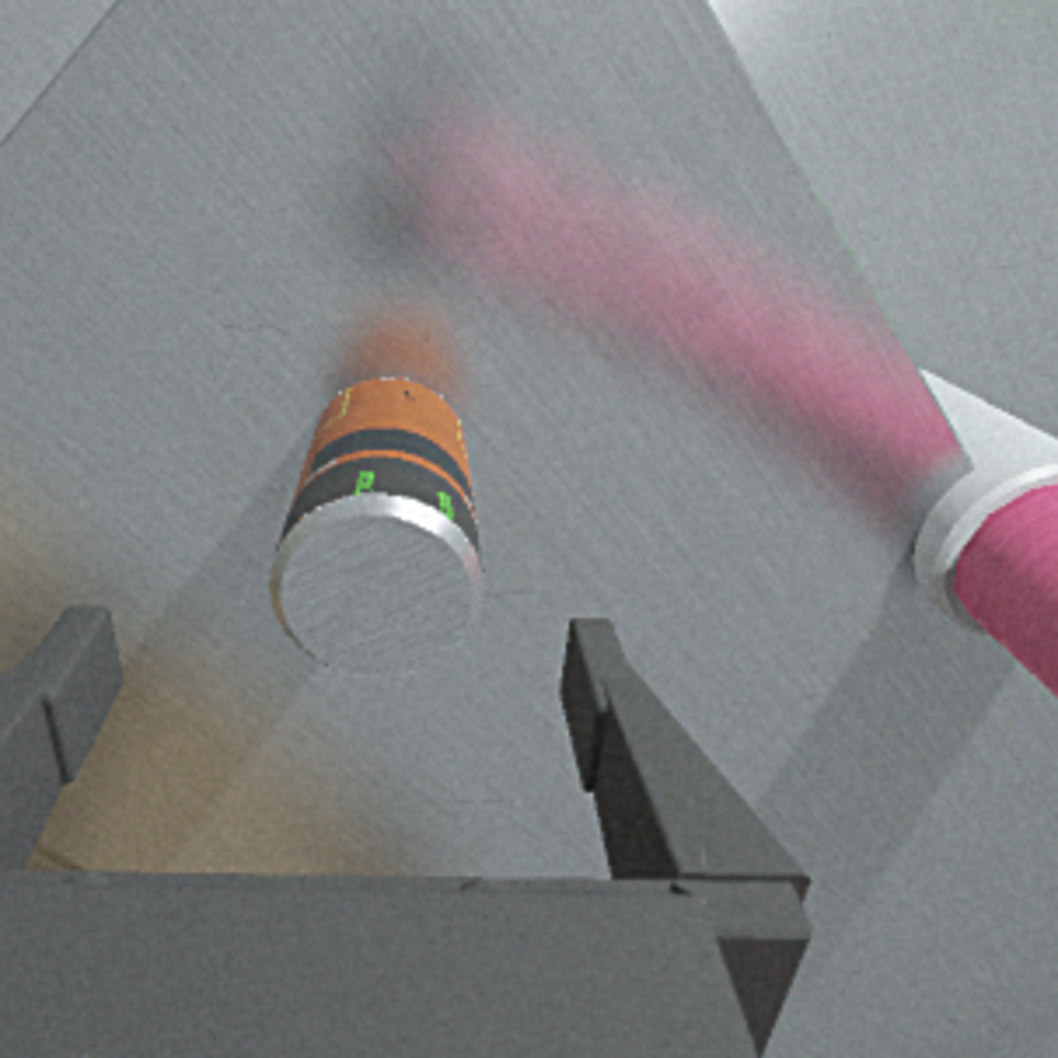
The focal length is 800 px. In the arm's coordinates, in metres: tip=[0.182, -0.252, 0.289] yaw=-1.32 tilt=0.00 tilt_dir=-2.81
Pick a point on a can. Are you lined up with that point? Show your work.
Can: at (382, 535)
Where the gripper would land: (389, 316)
Offset right in the picture ≈ 0.002 m
Offset up in the picture ≈ -0.035 m
Picture right, in the arm's axes = (cos(yaw), sin(yaw)) = (cos(-1.32), sin(-1.32)) = (0.248, -0.969)
Picture up, in the arm's axes = (-sin(yaw), cos(yaw)) = (0.969, 0.248)
Move = offset right × picture right + offset up × picture up = 0.002 × (0.248, -0.969) + (-0.035) × (0.969, 0.248) = (-0.033, -0.011) m
Target = tip + move = (0.182, -0.252) + (-0.033, -0.011) = (0.149, -0.263) m
Length of the move = √((-0.033)² + (-0.011)²) = 0.035 m
Lined up (within 0.02 m)? 0.035 ≥ 0.02, so no
